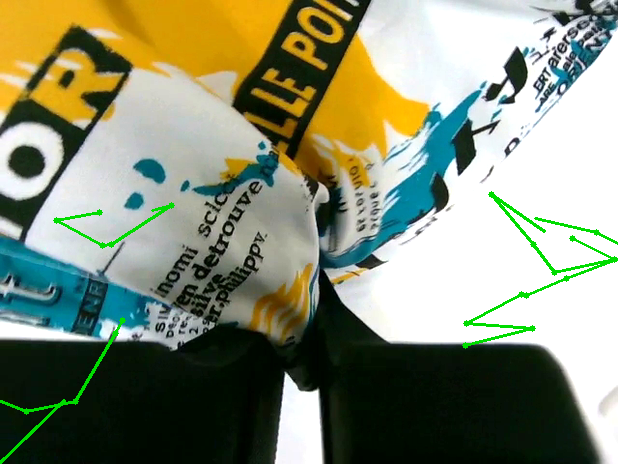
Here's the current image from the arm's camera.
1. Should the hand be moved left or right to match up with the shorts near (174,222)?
Left.
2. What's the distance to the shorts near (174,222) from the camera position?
Close to 7.7 centimeters.
